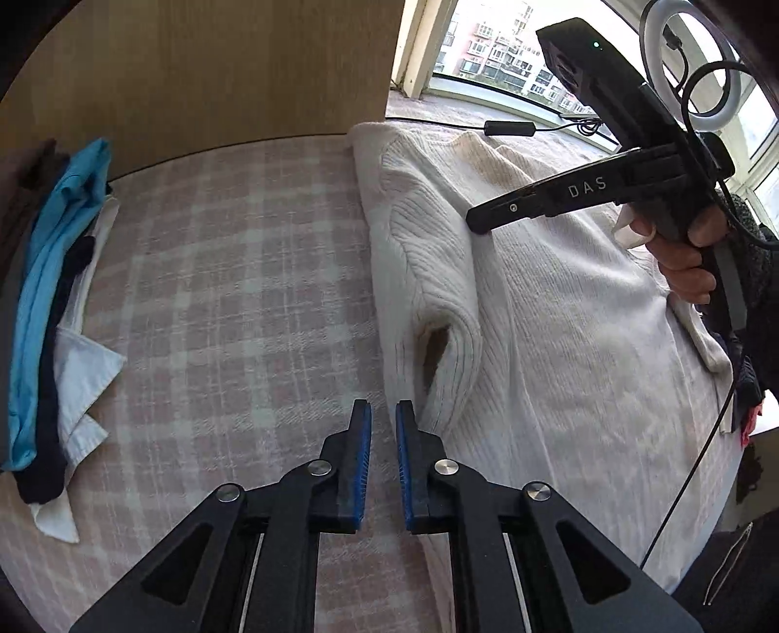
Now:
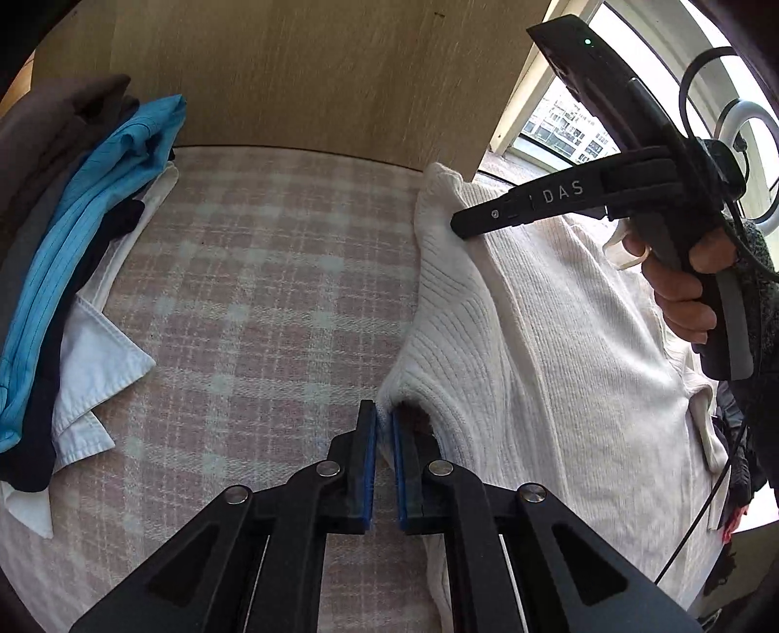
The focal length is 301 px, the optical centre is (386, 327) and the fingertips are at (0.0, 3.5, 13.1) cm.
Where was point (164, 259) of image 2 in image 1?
[120, 276]
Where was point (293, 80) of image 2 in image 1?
[193, 90]
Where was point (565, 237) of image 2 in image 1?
[487, 157]
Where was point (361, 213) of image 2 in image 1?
[276, 186]
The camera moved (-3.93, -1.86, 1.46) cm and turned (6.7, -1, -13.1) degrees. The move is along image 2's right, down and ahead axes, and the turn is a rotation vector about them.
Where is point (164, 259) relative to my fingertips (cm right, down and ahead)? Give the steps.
In image 1: (120, 276)
Lens distortion: too large to triangulate
Depth by eye: about 14.1 cm
Right of the camera: about -13.3 cm
Down from the camera: about -4.1 cm
From the fingertips = (right, down, depth) - fingertips = (-13.3, -4.1, 14.1) - (0.0, 3.5, 13.1) = (-13.3, -7.6, 1.0) cm
Would the fingertips close on that exact spot? no
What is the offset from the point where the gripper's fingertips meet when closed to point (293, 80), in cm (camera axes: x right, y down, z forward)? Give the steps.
In image 1: (193, 90)
Lens distortion: too large to triangulate
Depth by eye: about 16.5 cm
Right of the camera: about -7.2 cm
Down from the camera: about -19.1 cm
From the fingertips = (right, down, depth) - fingertips = (-7.2, -19.1, 16.5) - (0.0, 3.5, 13.1) = (-7.2, -22.6, 3.4) cm
Would the fingertips close on that exact spot? no
